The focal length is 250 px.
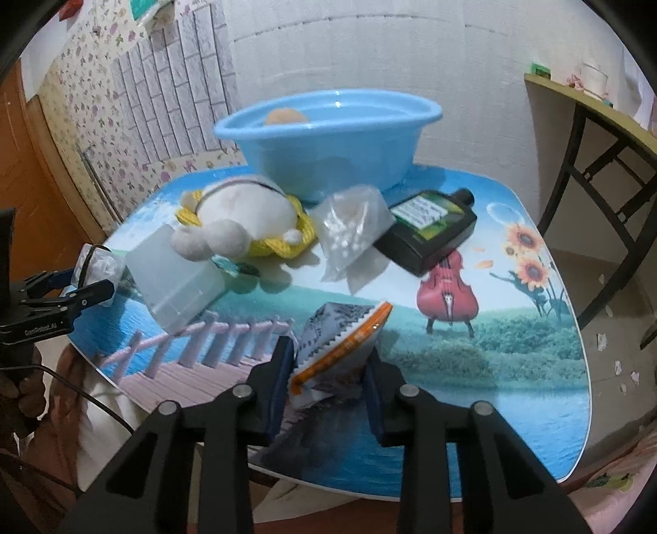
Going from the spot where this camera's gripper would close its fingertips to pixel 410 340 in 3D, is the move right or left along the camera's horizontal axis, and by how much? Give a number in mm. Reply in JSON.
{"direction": "right", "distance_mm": 49}

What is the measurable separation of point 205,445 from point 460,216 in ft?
0.709

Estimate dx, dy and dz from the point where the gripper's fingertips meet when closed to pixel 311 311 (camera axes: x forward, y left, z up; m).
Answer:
(0.033, 0.010, 0.014)

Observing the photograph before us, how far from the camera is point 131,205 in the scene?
1122mm

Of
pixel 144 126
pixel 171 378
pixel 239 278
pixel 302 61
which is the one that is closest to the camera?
pixel 171 378

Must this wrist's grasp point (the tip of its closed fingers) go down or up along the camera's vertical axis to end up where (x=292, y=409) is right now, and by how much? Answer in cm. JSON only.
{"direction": "down", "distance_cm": 3.4}

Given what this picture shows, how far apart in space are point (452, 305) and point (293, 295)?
109mm

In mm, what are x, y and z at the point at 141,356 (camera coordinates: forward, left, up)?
(146, 139, -60)

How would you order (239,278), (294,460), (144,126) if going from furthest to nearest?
(144,126) → (239,278) → (294,460)

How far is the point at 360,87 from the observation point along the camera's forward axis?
1.849ft

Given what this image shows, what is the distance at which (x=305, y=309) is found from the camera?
164mm

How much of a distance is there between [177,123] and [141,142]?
271 mm

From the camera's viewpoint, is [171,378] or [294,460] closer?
[294,460]

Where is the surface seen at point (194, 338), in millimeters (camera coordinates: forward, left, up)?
(155, 91, -43)

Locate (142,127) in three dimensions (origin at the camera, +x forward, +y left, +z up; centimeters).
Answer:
(72.7, 79.0, 64.7)

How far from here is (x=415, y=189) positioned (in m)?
0.257

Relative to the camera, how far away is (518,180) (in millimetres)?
622

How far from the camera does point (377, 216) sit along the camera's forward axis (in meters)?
0.139

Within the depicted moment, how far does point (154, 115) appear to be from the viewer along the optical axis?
0.687m

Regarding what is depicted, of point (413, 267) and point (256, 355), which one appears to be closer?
point (256, 355)

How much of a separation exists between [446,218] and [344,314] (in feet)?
0.438

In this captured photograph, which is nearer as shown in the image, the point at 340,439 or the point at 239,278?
the point at 340,439

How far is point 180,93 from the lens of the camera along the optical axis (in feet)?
2.030

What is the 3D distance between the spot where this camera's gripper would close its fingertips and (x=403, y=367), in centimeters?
4.4

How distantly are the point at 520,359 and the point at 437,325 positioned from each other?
0.063m

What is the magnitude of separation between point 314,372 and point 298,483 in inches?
2.53

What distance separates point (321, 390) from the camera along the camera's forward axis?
106 mm
